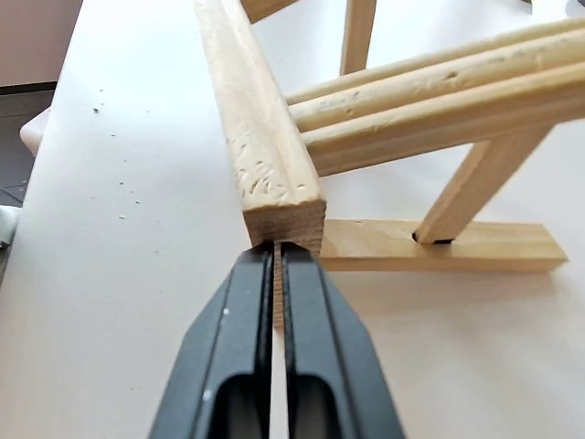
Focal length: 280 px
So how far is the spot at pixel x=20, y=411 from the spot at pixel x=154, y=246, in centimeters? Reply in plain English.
Just about 12.6 centimetres.
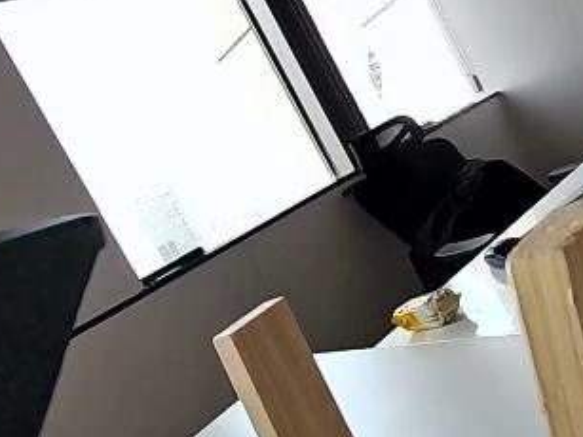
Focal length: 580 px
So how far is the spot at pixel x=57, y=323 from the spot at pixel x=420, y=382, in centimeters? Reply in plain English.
Just about 64.2 centimetres.
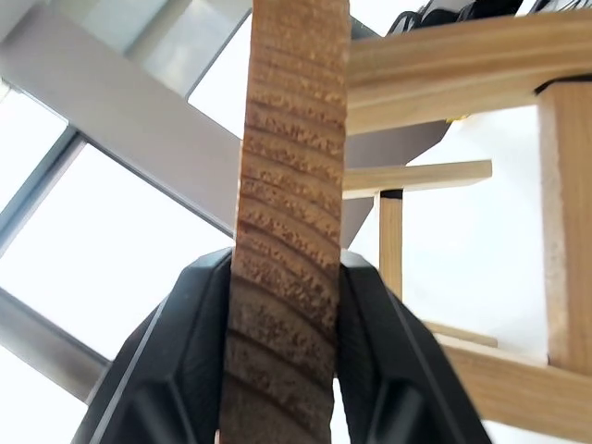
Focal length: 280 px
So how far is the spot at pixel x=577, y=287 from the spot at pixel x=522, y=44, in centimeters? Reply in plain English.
Just about 8.1 centimetres.
